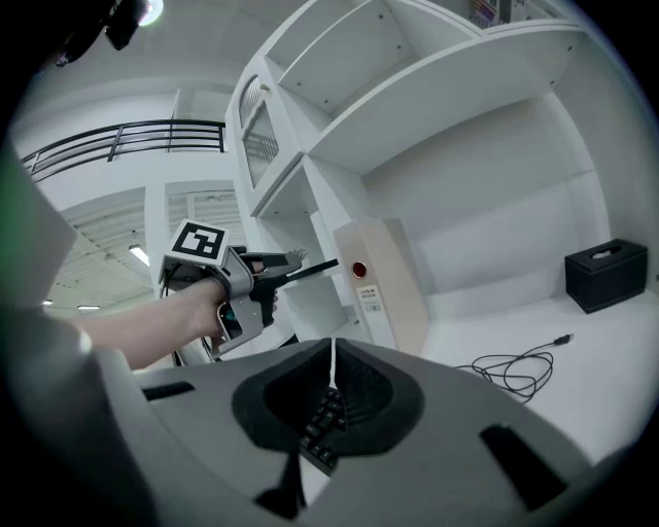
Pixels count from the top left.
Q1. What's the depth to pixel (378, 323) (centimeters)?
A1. 25.6 centimeters

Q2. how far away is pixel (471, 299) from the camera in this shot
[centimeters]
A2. 33.5 centimeters

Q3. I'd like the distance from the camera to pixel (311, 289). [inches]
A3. 21.6 inches

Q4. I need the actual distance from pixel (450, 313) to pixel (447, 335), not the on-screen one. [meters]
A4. 0.083 meters

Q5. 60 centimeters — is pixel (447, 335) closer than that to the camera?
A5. yes

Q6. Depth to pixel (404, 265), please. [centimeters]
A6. 33.7 centimeters

